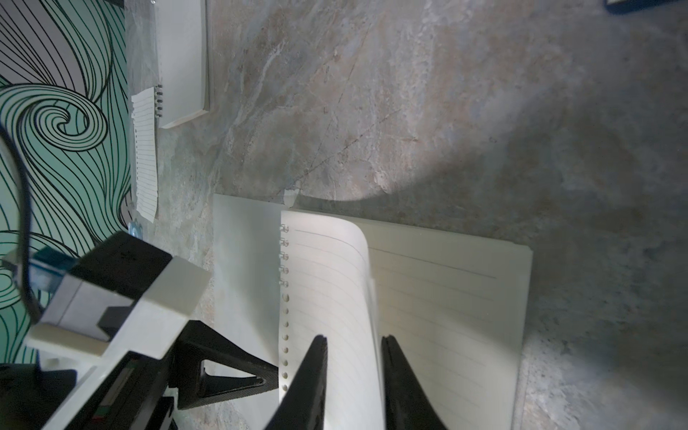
Along the viewing direction, how far away is the open notebook at pixel (x=446, y=297) in inches?
Judging by eye, the open notebook at pixel (x=446, y=297) is 4.7 inches from the camera.
whats closer to the camera point (x=481, y=260) or point (x=311, y=383)
Checking point (x=481, y=260) against point (x=311, y=383), the one with less depth is point (x=311, y=383).
What's the camera's distance to point (x=554, y=184) in inches?
From the lens, point (x=554, y=184) is about 3.7 inches away.
how far apart the open notebook at pixel (x=446, y=297) and point (x=311, y=383)
In inches, please.
distance from the open notebook at pixel (x=446, y=297) to point (x=311, y=383) is roughly 3.0 inches
How far is point (x=123, y=281) from where the picture was taken in inches?
From the lens, point (x=123, y=281) is about 3.9 inches away.
